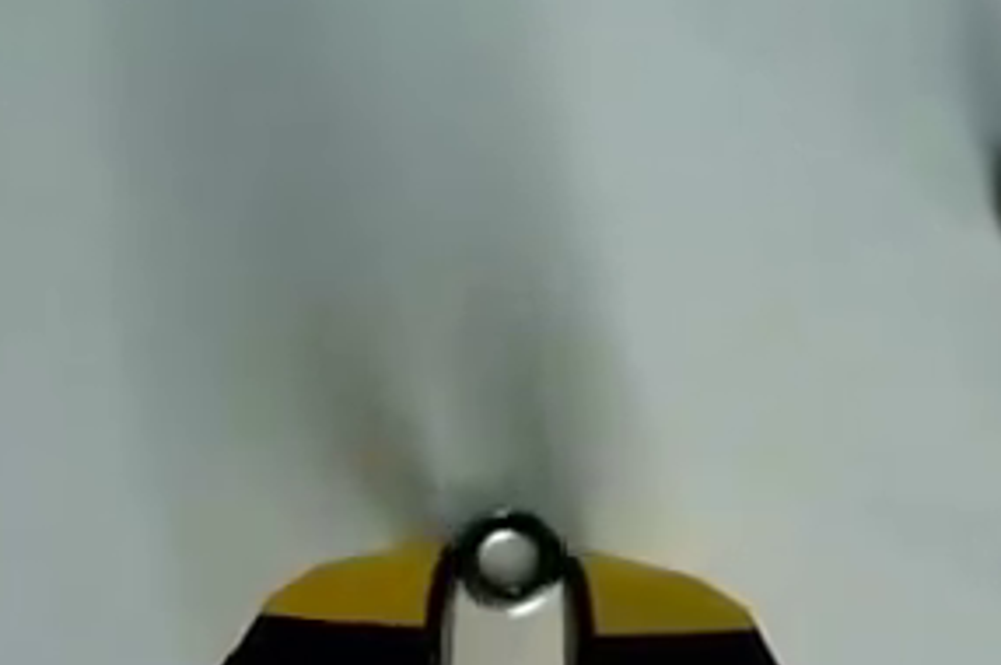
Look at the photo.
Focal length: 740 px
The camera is 124 mm above the work surface.
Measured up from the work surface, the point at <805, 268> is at 0 mm.
